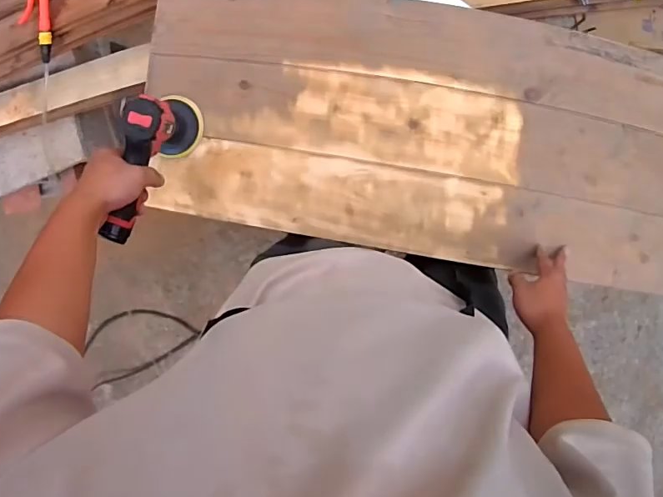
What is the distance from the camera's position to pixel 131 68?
0.89m

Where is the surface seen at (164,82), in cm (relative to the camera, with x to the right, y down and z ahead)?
(-25.2, -25.6, 73.1)

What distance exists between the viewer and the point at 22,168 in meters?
1.02

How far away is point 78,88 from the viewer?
0.91 m

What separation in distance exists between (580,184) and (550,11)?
1.200ft

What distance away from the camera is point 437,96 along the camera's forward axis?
702 millimetres

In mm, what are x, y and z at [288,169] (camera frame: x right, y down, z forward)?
(-62, -116, 745)

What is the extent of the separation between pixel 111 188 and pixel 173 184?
236 millimetres

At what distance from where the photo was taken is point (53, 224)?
18.37 inches

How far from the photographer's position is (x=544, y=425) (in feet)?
1.58

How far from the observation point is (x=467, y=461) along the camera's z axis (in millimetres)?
287

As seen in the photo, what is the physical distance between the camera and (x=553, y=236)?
707 millimetres

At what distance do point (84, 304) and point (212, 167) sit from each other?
34.4 centimetres

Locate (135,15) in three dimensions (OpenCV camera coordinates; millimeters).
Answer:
(-337, -415, 796)

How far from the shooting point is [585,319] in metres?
1.33
